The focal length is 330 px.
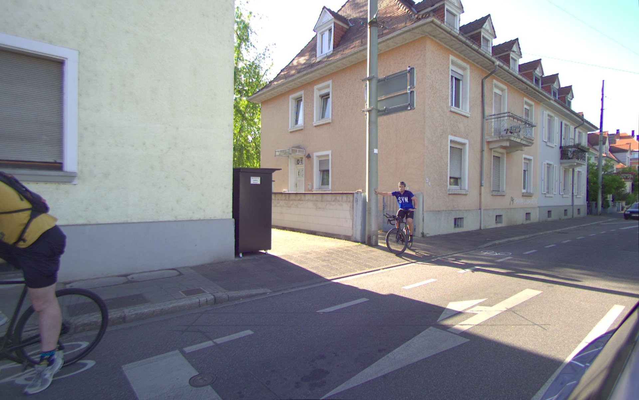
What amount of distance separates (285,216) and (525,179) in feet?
46.9

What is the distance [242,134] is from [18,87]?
27057mm

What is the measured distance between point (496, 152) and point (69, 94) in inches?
677

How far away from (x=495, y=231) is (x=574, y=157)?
14561 mm

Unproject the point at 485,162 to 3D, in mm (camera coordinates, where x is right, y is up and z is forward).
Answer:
(7733, 1467, 15045)

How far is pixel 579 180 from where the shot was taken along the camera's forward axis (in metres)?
26.1

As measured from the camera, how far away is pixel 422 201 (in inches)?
473

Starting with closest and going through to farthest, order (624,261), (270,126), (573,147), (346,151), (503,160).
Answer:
(624,261) → (346,151) → (503,160) → (270,126) → (573,147)

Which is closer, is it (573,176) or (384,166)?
(384,166)

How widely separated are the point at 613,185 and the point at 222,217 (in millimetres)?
37330

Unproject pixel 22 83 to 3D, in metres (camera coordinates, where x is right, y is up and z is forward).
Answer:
(-4.54, 1.67, 5.12)

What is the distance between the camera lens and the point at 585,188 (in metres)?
27.5

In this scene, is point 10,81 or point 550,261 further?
point 550,261

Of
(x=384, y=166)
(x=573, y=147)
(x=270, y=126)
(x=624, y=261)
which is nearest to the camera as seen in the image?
(x=624, y=261)

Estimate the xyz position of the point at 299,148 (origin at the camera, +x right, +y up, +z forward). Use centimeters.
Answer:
(-85, 240, 1725)

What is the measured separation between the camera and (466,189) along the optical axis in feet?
45.6

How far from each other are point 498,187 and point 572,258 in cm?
907

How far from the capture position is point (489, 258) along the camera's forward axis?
838 cm

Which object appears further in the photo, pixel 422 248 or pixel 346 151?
pixel 346 151

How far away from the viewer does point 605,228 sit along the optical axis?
1701 centimetres

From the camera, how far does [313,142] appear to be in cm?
1698

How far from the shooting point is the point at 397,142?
13.1m

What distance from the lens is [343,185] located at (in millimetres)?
15324
